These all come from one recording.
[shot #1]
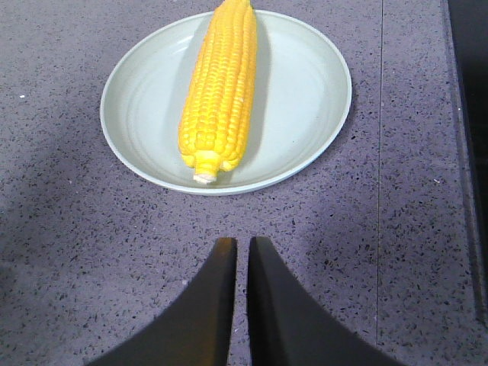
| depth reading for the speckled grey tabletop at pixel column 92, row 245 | 25.8 cm |
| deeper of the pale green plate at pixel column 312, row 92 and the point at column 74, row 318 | The pale green plate at pixel column 312, row 92 |
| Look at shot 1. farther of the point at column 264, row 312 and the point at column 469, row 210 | The point at column 469, row 210 |
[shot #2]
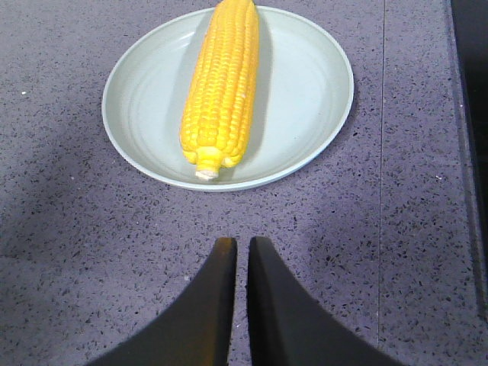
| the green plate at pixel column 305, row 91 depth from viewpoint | 30.4 cm |
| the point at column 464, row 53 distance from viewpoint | 30.6 cm |
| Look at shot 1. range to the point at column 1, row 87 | 36.6 cm |
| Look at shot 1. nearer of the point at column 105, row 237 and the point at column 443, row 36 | The point at column 105, row 237 |
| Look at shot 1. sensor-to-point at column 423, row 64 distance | 31.4 cm |
